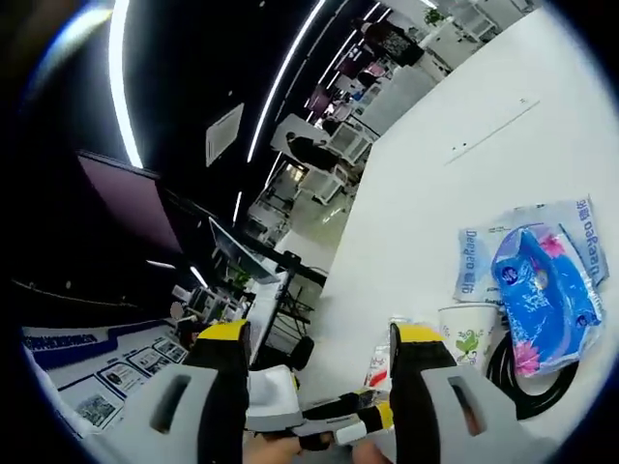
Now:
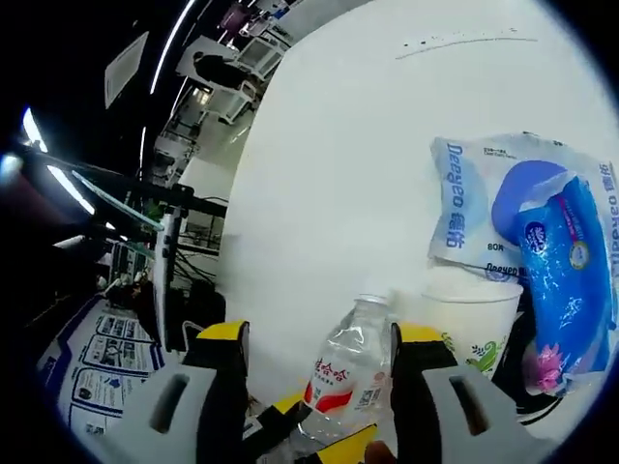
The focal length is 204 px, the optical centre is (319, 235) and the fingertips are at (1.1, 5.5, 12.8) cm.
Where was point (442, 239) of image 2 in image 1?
[459, 289]
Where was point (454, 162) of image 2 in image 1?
[469, 242]
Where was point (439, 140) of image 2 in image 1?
[462, 230]
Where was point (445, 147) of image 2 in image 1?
[464, 233]
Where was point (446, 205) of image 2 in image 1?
[462, 269]
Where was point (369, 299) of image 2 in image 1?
[399, 320]
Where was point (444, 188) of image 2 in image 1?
[461, 258]
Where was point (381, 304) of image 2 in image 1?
[404, 322]
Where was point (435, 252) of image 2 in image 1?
[455, 297]
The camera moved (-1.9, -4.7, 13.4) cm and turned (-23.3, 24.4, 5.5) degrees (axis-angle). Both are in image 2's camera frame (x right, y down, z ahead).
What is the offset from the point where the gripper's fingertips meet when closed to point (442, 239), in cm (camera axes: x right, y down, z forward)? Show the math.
Same point in image 1: (459, 289)
Lens distortion: too large to triangulate
Depth by eye: about 13.7 cm
Right of the camera: about 9.5 cm
Down from the camera: about 0.3 cm
From the fingertips = (right, down, depth) - fingertips = (9.5, 0.3, 13.7) - (1.1, 5.5, 12.8) = (8.4, -5.2, 0.9) cm
Is that point where the fingertips would close? no
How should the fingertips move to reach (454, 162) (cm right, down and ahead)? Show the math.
Same point in image 1: (469, 242)
Lens distortion: too large to triangulate
Depth by eye: about 13.4 cm
Right of the camera: about 11.2 cm
Down from the camera: about -6.0 cm
From the fingertips = (right, down, depth) - fingertips = (11.2, -6.0, 13.4) - (1.1, 5.5, 12.8) = (10.1, -11.5, 0.6) cm
Is that point where the fingertips would close? no
